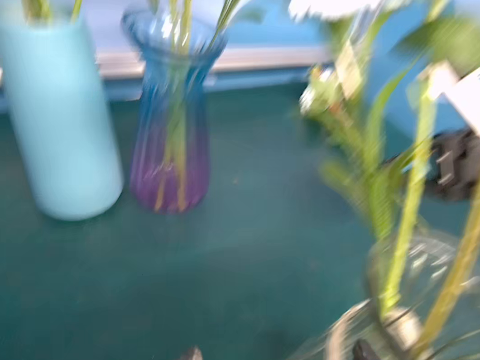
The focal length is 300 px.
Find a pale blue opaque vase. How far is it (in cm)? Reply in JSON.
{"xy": [53, 87], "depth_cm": 26.5}
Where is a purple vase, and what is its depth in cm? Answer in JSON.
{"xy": [171, 149], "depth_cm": 34.8}
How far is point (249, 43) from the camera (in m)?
0.646
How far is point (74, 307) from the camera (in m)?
0.305
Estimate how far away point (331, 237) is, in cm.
45.6
